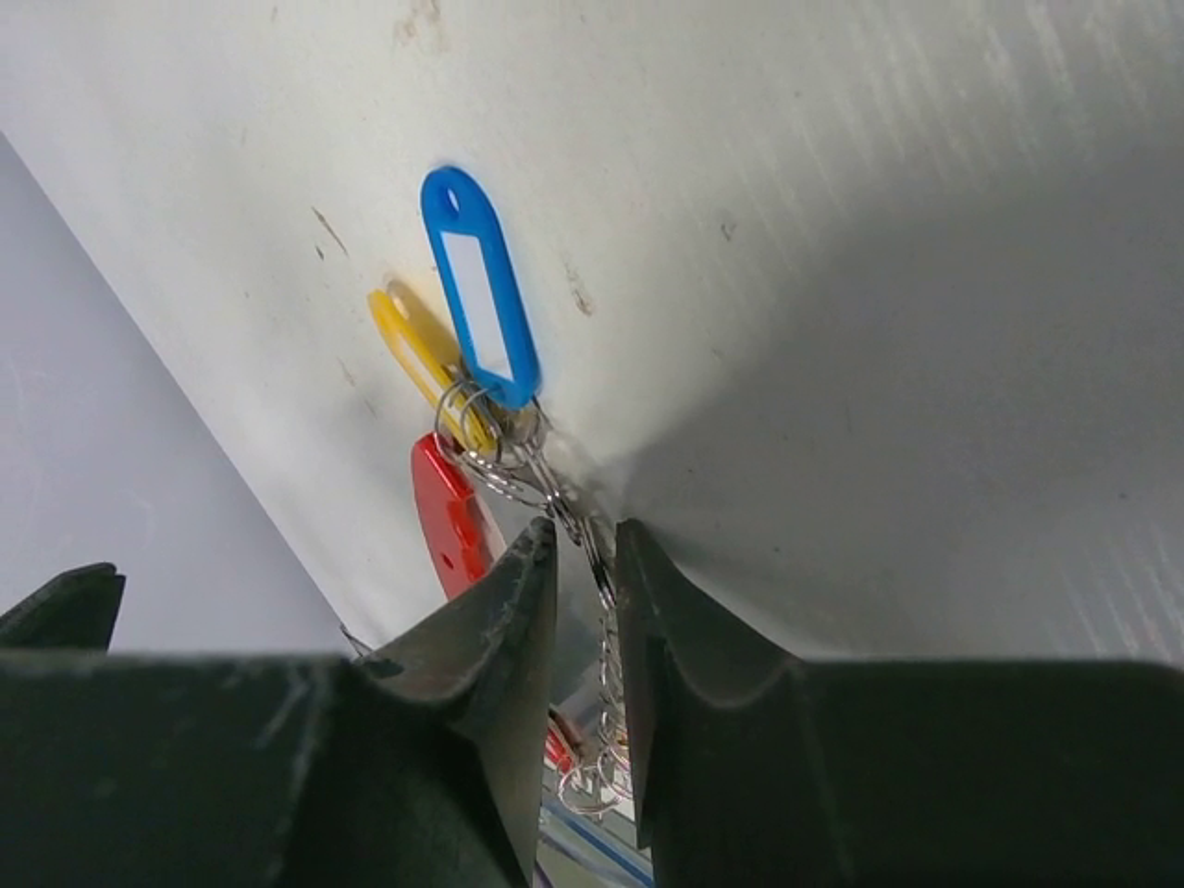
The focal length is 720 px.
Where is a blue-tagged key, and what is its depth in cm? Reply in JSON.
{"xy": [467, 239], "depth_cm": 13.1}
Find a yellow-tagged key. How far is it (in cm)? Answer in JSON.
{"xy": [417, 341], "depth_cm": 16.6}
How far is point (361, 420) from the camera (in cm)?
26.0
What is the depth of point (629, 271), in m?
0.11
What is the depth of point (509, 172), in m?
0.11
